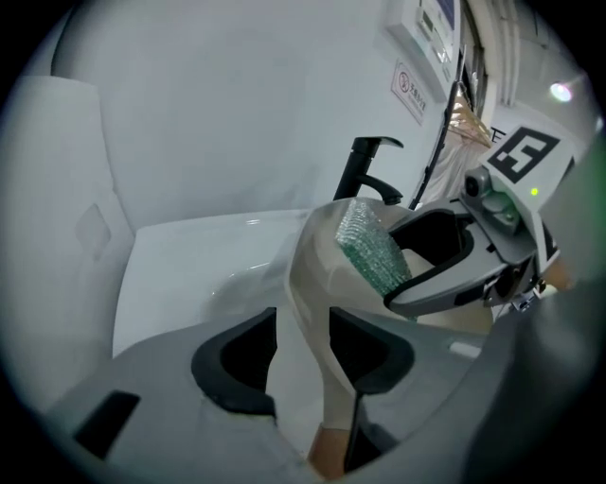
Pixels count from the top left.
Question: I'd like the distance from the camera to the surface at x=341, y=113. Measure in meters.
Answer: approx. 0.239 meters

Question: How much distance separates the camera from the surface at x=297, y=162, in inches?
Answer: approx. 10.3 inches

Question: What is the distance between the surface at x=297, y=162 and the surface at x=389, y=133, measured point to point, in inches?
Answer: approx. 12.2 inches

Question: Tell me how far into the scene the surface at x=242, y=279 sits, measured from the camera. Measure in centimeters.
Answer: approx. 16.3 centimeters

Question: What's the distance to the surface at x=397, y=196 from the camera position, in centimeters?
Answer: approx. 17.2 centimeters

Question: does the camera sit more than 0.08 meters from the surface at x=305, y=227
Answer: yes

